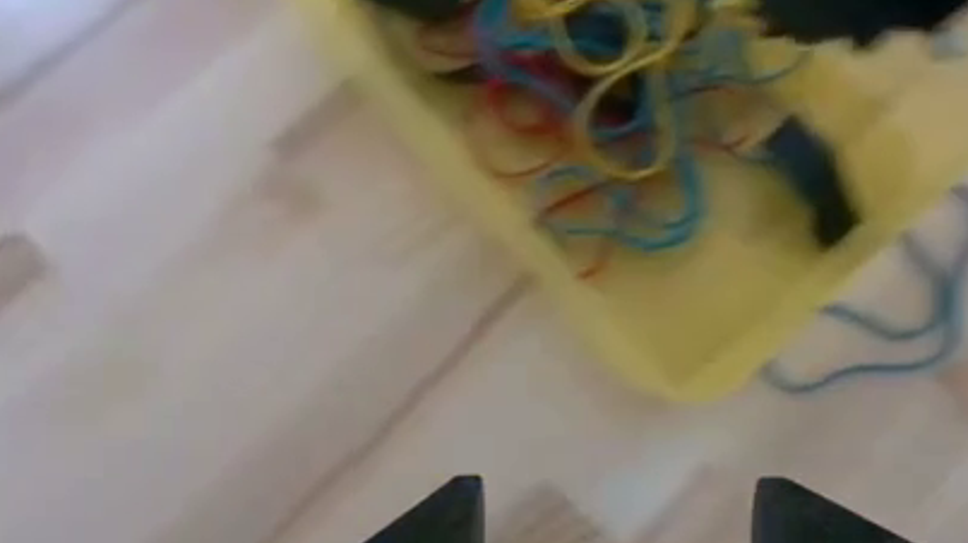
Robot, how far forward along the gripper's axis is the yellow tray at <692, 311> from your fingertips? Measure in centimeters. about 21.0 cm
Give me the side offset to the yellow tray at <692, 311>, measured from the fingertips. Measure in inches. right 1.8 in
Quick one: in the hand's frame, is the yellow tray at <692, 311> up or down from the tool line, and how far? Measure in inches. down 1.1 in
